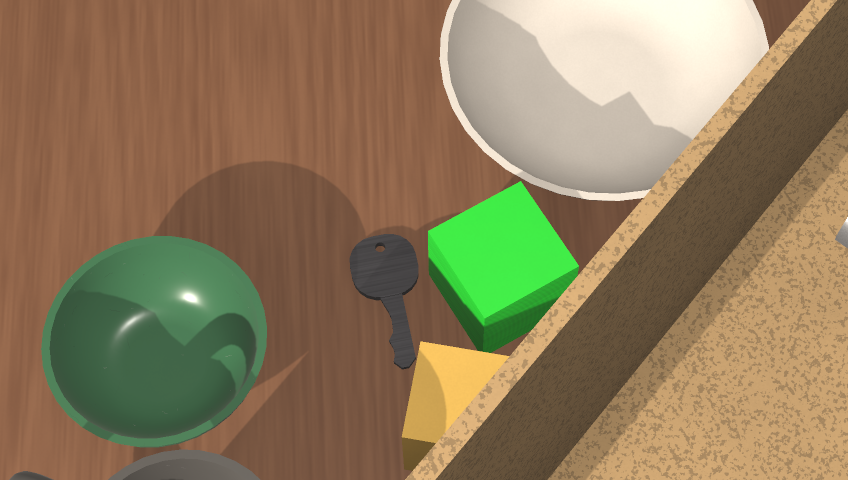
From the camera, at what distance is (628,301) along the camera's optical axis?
499mm

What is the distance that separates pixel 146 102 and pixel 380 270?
0.399ft

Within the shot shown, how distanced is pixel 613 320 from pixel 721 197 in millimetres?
60

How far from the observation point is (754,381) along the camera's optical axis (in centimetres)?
60.6

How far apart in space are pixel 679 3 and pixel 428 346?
0.189 meters

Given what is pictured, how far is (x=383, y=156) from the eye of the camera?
65.0 centimetres

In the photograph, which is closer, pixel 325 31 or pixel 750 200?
pixel 750 200

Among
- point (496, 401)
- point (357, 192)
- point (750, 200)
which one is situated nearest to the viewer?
point (496, 401)

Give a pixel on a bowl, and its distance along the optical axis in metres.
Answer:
(594, 84), 0.658 metres

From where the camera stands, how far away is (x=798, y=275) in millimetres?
624

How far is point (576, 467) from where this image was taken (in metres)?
0.594

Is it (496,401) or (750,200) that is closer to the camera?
(496,401)

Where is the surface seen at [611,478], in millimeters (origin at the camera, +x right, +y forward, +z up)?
(67, 592, -86)

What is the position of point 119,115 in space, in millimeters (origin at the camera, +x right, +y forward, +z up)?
(-122, 659, 50)

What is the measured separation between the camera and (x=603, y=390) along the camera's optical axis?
1.874 ft

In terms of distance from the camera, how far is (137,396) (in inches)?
23.85

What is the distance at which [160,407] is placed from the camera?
0.604m

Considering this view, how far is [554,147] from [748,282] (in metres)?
0.092
